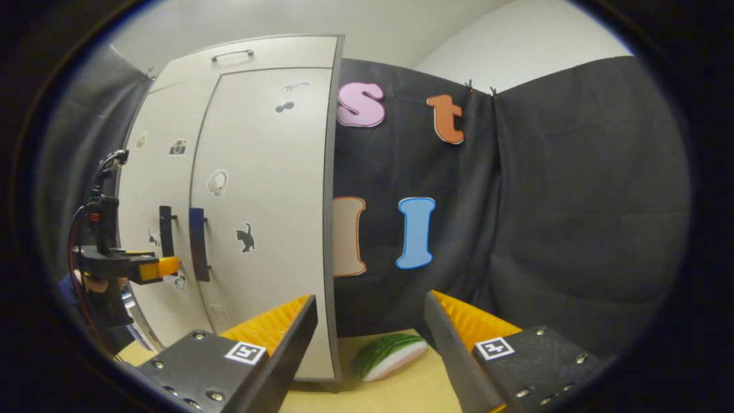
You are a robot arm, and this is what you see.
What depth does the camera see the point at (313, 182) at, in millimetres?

Roughly 360 millimetres

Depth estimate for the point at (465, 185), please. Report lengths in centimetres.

Roughly 80.6 centimetres

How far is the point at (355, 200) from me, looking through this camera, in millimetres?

Roughly 738 millimetres

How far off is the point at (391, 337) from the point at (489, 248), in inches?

Roughly 22.3 inches

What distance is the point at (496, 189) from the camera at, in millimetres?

Roughly 815 millimetres

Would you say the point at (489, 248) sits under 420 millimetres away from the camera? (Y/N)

N

